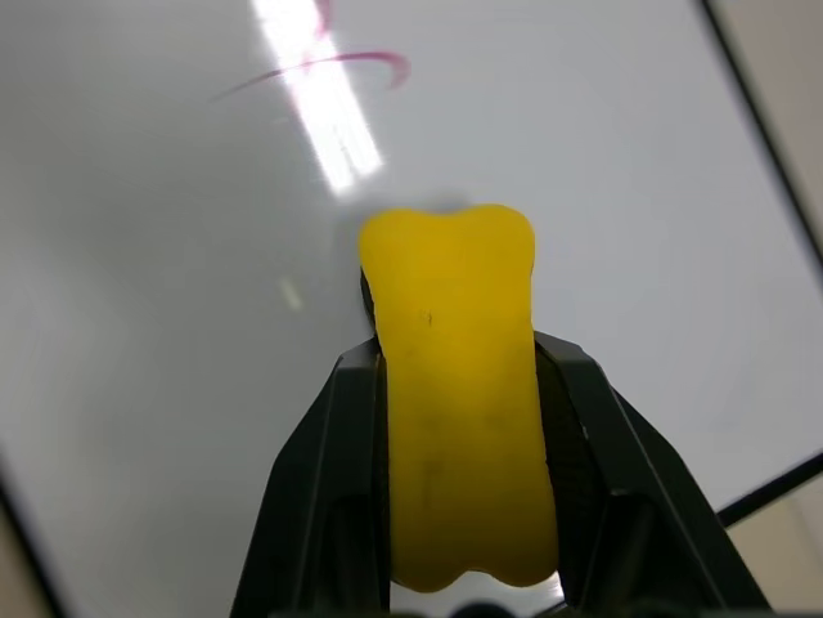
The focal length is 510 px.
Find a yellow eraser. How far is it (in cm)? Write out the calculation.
Position in the image: (449, 271)
Endpoints: (444, 214), (471, 570)
Span in the image = sqrt((471 - 444)^2 + (570 - 214)^2) = 357 px
Actual span: about 5.9 cm
Distance from the camera = focal length * actual span / span in the image = 510 * 5.9 / 357 = 8.4 cm
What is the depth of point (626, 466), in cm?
6.3
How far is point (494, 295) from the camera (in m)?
0.089
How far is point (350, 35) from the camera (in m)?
0.113
